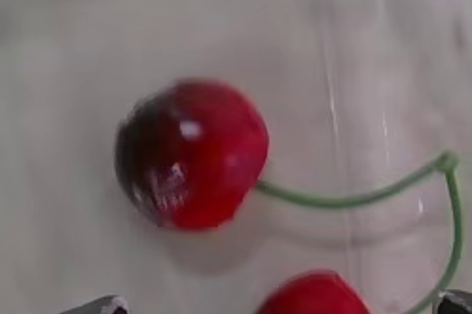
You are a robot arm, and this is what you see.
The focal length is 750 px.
[request] What's the red cherry at <190, 161>'s width?
1. 3 cm
2. 7 cm
[reply] 1. 3 cm
